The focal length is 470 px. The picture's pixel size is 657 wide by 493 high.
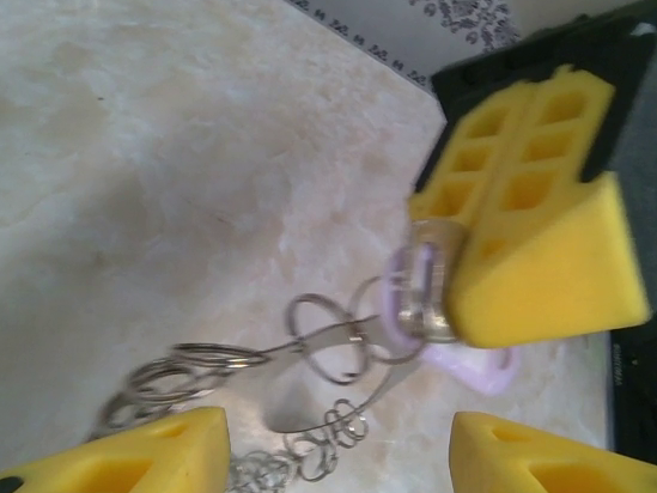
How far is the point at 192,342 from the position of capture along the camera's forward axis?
0.859ft

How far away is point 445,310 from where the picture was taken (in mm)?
94

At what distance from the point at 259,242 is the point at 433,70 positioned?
0.403 metres

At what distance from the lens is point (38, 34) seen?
0.353 meters

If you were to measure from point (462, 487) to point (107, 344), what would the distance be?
21.1 centimetres

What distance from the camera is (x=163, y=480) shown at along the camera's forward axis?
64 mm

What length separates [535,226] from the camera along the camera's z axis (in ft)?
0.288

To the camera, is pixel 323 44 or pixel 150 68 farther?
pixel 323 44

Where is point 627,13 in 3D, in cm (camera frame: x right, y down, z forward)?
(6.9, -5.3, 10.7)

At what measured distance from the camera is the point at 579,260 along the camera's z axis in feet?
0.287

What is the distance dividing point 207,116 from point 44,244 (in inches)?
6.36

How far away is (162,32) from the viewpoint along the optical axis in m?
0.411

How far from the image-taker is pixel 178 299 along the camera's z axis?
0.274 m

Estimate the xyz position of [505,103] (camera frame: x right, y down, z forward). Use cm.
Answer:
(4.4, -3.6, 11.8)

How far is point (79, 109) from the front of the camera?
327 mm

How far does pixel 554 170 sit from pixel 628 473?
5.5cm

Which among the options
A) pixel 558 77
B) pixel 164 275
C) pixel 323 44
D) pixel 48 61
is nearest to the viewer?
pixel 558 77

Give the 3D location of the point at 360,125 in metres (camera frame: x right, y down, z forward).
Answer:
(0.031, -0.114, 0.446)

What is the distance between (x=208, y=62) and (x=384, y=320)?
384 mm

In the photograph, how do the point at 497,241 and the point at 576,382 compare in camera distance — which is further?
the point at 576,382

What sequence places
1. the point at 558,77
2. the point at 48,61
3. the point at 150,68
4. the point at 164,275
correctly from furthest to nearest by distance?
the point at 150,68 → the point at 48,61 → the point at 164,275 → the point at 558,77

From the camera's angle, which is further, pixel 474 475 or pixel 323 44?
pixel 323 44
